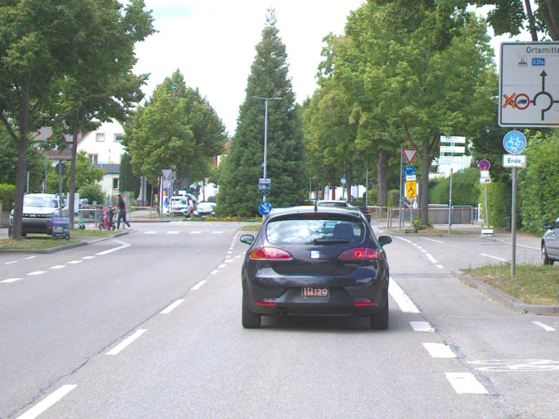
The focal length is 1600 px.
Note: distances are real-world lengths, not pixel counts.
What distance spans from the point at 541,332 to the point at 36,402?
8.09 meters

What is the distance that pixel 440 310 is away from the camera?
72.4ft

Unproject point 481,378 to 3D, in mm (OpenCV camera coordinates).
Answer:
(1738, 1446, 13685)

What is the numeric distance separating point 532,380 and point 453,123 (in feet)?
171

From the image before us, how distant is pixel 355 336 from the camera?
1790 cm

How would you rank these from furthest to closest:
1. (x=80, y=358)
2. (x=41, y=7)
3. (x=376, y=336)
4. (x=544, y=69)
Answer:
(x=41, y=7) > (x=544, y=69) > (x=376, y=336) > (x=80, y=358)

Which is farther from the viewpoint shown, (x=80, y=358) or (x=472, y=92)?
(x=472, y=92)

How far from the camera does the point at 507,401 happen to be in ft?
40.3

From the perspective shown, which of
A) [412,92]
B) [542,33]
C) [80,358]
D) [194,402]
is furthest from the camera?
[412,92]

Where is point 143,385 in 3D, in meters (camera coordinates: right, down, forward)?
(-1.11, 1.42, 13.05)

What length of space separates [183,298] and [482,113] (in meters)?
42.7

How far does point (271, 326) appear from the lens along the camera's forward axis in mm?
18133

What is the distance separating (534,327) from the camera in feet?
62.9

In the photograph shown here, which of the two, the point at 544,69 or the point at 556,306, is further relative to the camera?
the point at 544,69

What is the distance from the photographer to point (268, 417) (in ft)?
36.3

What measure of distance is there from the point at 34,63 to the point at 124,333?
99.3 feet

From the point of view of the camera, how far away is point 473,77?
66.7m

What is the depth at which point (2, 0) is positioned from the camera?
47.5 m

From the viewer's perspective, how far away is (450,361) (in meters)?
15.2

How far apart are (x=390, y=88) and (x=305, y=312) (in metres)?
46.8

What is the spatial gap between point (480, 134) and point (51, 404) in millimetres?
57979

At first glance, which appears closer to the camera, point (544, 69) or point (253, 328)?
point (253, 328)

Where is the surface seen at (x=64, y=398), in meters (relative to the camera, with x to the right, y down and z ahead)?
(-1.63, 1.42, 12.14)
